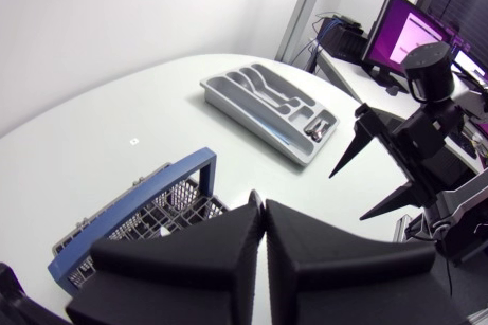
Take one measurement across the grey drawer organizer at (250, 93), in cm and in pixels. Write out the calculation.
Physical size ≈ 35.4 cm
Opposite edges: (222, 73), (323, 143)
Apparent size = √((323 − 222)² + (143 − 73)²) = 123 px
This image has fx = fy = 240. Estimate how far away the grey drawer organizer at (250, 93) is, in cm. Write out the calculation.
Distance = focal length × physical size ÷ apparent size = 240 × 35.4 ÷ 123 = 69.1 cm
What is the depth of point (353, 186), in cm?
59.2
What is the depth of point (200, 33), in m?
0.840
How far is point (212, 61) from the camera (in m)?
0.852
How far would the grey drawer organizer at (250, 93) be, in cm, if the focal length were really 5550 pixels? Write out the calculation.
Distance = focal length × physical size ÷ apparent size = 5550 × 35.4 ÷ 123 = 1597.3 cm
